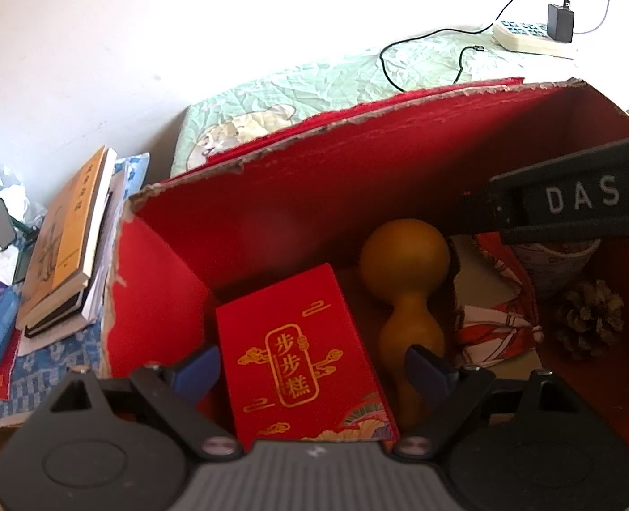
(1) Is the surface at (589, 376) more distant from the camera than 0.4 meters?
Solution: No
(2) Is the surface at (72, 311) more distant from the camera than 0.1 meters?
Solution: Yes
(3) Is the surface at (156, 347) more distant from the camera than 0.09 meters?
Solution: Yes
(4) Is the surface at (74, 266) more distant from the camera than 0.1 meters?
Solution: Yes
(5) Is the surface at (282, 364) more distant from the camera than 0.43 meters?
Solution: No
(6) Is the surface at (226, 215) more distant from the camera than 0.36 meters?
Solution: No
